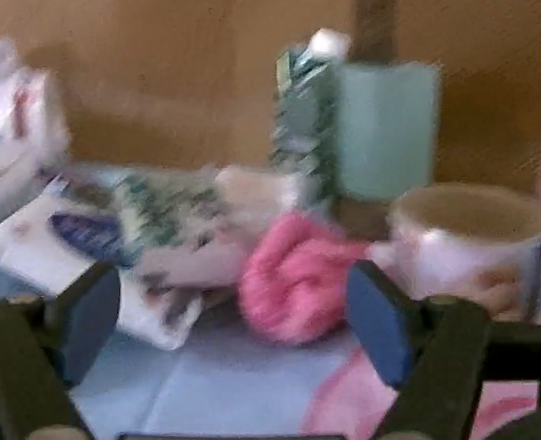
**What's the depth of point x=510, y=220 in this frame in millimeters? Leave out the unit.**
286

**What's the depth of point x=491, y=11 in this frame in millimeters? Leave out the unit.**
436

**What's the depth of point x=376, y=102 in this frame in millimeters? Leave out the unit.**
423

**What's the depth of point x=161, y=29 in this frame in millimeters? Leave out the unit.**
510

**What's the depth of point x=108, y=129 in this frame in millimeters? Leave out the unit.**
557

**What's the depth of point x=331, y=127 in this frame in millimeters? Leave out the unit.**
449

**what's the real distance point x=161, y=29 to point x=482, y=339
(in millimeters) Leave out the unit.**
487

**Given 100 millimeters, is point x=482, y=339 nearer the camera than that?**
Yes

